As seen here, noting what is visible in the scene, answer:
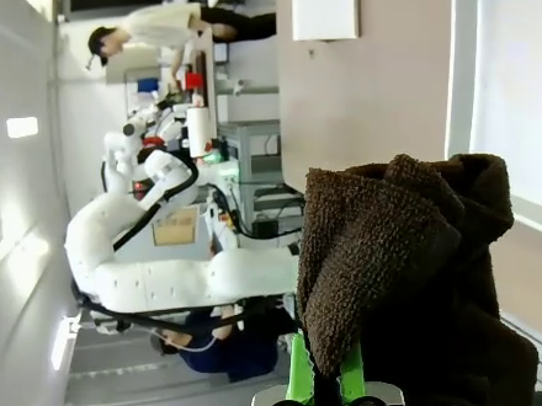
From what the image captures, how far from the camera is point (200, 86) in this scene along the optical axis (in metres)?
2.393

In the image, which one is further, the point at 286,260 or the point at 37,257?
the point at 37,257

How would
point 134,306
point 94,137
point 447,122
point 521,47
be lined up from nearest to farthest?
point 521,47
point 447,122
point 134,306
point 94,137

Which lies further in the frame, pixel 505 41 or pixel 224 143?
pixel 224 143

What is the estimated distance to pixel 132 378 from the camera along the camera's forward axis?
4.319m

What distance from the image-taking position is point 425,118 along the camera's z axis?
561 millimetres

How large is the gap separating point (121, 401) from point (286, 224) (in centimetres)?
271.9

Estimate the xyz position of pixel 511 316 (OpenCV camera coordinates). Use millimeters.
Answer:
(268, 126, 442)

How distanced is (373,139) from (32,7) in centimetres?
535.0

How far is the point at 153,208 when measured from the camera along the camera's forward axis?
1.194 m

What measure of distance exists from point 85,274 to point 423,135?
792 mm

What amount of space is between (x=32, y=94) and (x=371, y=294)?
5.460m

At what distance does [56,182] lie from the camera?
5.495 metres

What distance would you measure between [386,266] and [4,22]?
4672 mm

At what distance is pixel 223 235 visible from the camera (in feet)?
9.074

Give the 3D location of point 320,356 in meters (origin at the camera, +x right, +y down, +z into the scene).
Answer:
(0.013, 0.041, 0.115)

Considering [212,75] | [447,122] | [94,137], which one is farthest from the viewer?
[94,137]

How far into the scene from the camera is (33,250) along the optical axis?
419.5cm

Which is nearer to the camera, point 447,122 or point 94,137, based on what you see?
point 447,122

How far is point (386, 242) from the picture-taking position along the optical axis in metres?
0.118

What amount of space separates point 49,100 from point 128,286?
5.379 meters

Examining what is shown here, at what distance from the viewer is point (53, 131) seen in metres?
5.533

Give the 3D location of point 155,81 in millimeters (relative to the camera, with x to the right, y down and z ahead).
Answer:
(-1653, -1728, 6144)
